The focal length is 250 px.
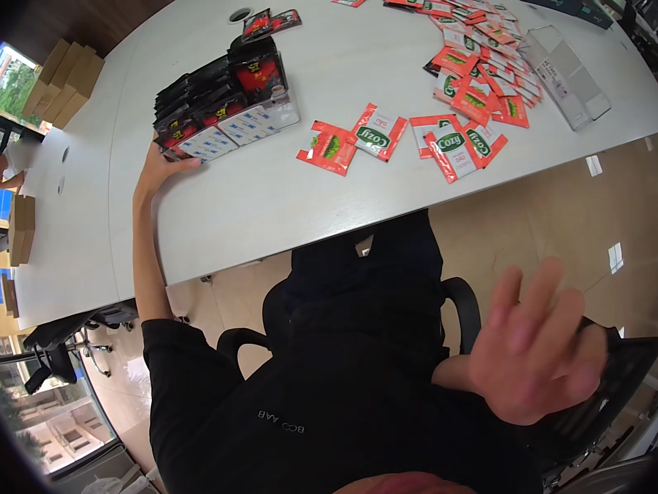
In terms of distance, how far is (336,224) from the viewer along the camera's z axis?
1.092 feet

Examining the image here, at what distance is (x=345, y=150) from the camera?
0.327 meters

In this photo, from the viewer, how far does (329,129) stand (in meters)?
0.333

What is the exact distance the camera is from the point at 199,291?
1093 mm

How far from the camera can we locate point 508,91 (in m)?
0.283

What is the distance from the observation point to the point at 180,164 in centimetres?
32.8

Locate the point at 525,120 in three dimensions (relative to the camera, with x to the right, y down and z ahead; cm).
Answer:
(32.6, -20.5, 28.6)

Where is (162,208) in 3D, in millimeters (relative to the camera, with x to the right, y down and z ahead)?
(-291, -61, 369)

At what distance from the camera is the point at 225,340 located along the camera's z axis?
54.9cm

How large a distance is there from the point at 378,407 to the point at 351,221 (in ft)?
1.150

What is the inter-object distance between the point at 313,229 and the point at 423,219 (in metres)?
0.353

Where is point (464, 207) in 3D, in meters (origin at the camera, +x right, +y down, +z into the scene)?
(0.573, -0.159, 0.952)

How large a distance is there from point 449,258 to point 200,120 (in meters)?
1.040

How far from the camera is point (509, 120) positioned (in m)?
0.294

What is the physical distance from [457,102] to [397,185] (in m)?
0.169

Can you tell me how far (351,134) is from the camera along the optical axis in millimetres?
326

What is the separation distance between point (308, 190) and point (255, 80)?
0.592 ft
